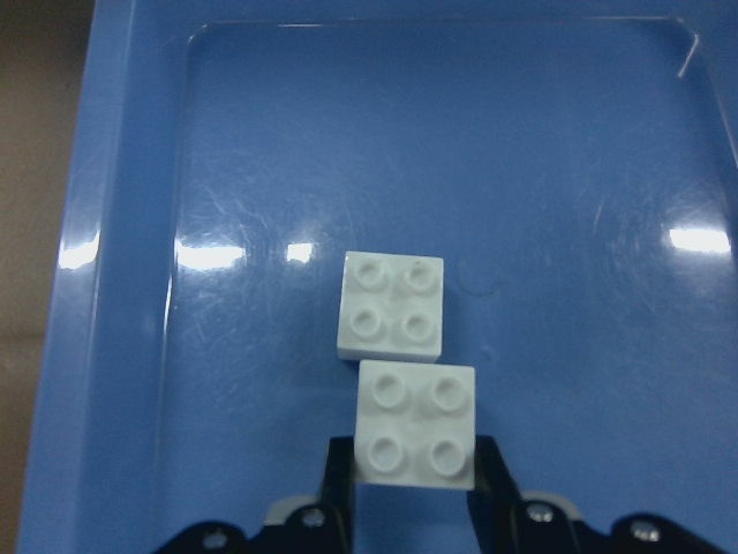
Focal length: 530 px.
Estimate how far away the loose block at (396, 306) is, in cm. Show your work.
Actual size ~ 3.2 cm
Edge pixels: (340, 305), (442, 308)
Size in the image = sqrt((442 - 340)**2 + (308 - 305)**2) = 102 px
Distance from the camera = focal length * actual size / size in the image = 530 * 3.2 / 102 = 16.6 cm
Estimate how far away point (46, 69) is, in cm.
21.8
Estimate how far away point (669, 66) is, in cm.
22.4
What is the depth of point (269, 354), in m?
0.179
